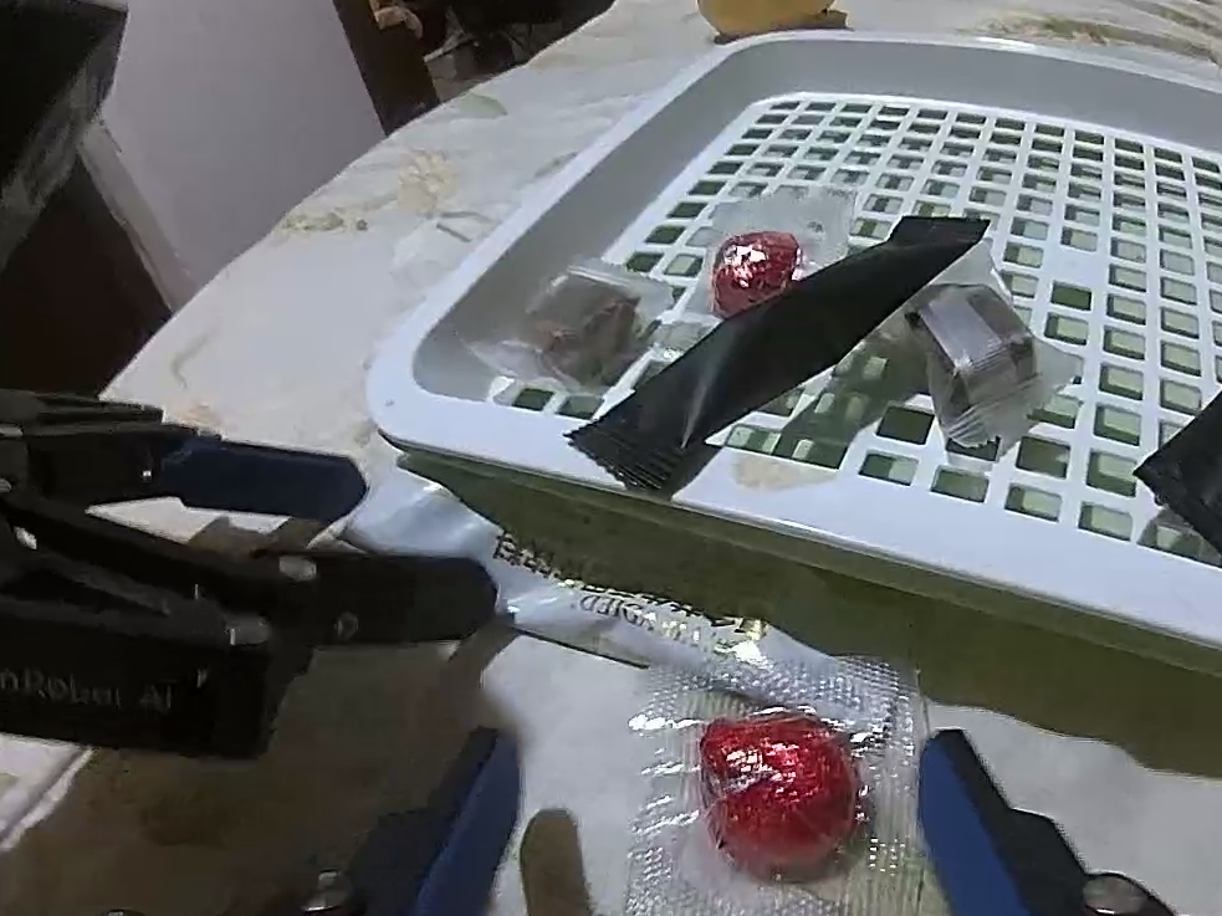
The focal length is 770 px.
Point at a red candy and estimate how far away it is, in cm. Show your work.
Position in the image: (781, 788)
Edges: (703, 801), (858, 788)
Size in the image = sqrt((858 - 703)^2 + (801 - 788)^2) = 156 px
Real size: about 2.5 cm
Depth = focal length * real size / size in the image = 770 * 2.5 / 156 = 12.3 cm
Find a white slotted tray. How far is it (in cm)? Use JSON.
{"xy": [1148, 204], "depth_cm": 20.3}
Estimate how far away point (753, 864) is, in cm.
11.6
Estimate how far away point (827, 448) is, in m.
0.163
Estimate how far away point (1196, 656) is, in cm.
9.9
